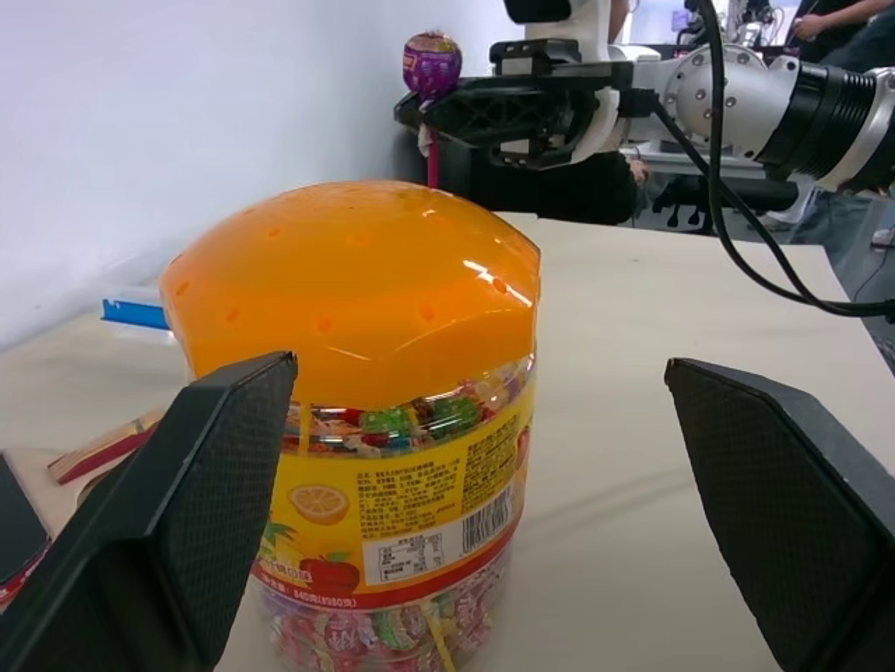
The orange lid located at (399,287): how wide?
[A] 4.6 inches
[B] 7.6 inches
[A] 4.6 inches
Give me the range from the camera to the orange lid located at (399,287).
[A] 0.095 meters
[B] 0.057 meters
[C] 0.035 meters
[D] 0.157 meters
[D] 0.157 meters
